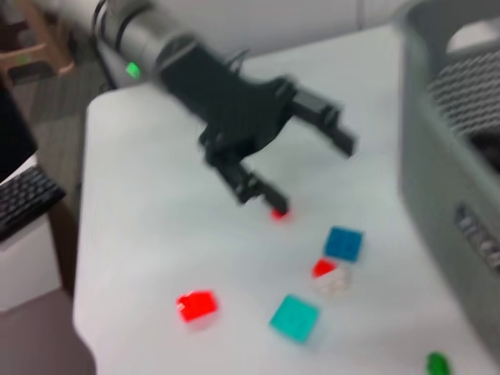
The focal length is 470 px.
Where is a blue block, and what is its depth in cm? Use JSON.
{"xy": [342, 245], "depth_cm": 44.1}
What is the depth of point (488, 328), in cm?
34.4
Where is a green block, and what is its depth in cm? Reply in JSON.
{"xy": [295, 316], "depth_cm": 39.7}
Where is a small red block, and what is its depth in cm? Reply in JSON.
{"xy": [193, 305], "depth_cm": 42.6}
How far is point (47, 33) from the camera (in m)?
2.167
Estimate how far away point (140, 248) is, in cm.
49.0
